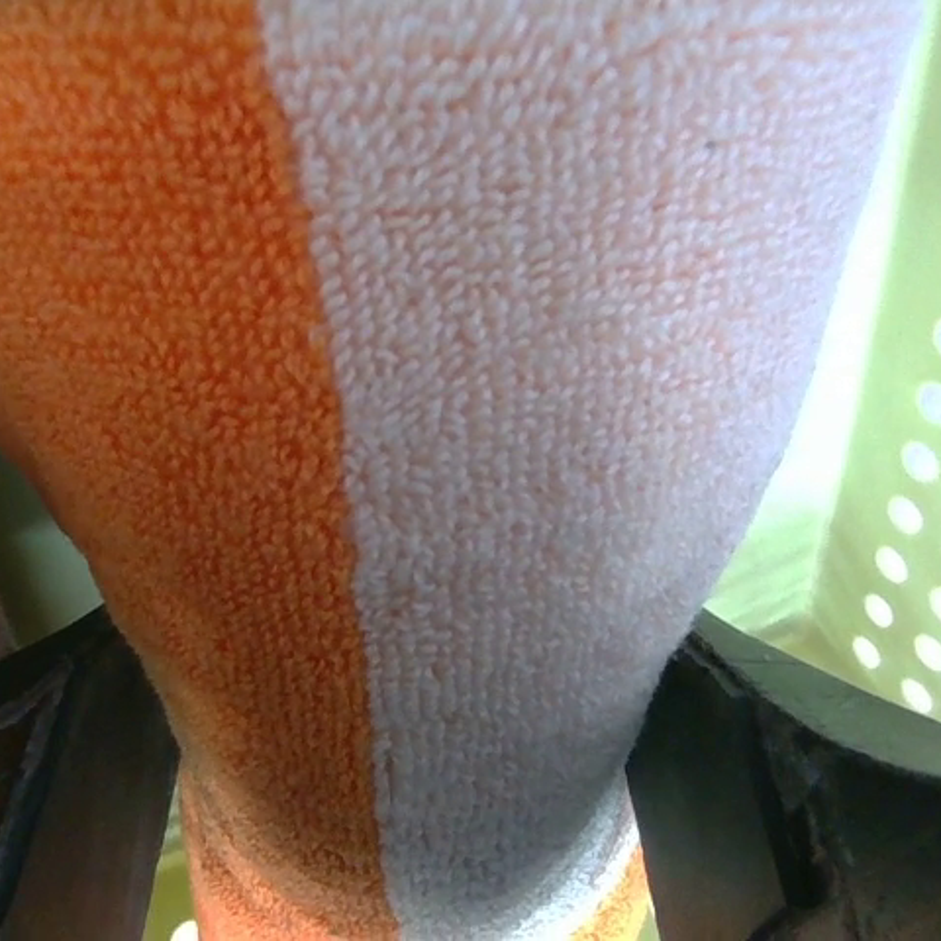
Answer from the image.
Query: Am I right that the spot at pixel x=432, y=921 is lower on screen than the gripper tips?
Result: Yes.
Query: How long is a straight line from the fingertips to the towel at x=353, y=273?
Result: 4.0 in.
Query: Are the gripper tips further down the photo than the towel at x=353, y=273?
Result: Yes.
